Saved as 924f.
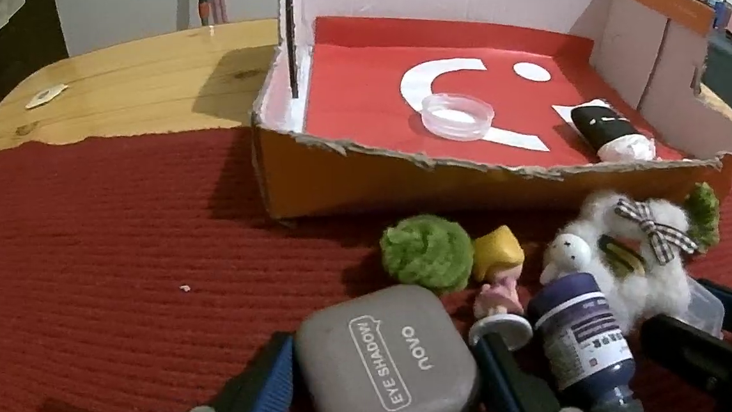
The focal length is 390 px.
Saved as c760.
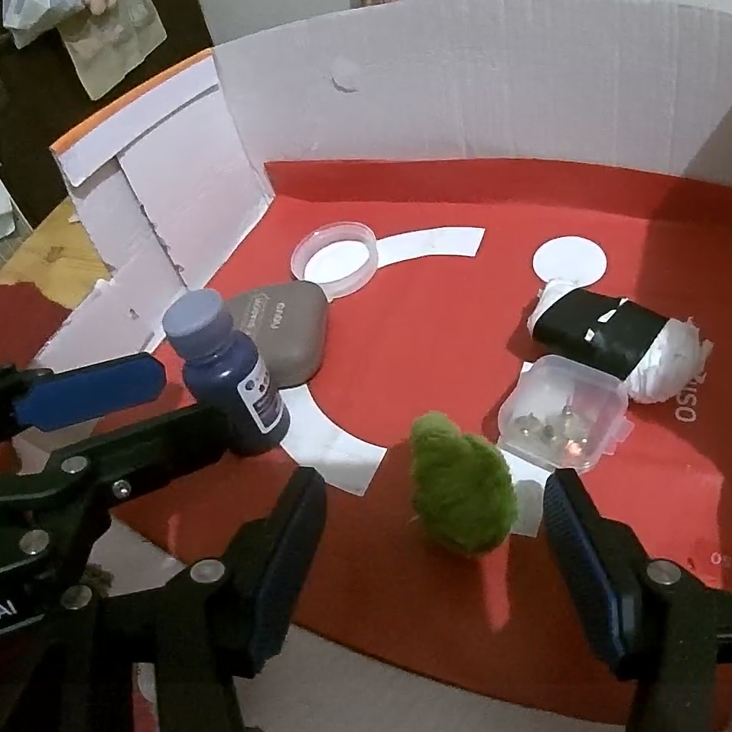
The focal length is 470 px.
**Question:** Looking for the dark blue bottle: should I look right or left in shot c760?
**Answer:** left

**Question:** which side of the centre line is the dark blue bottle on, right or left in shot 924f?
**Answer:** right

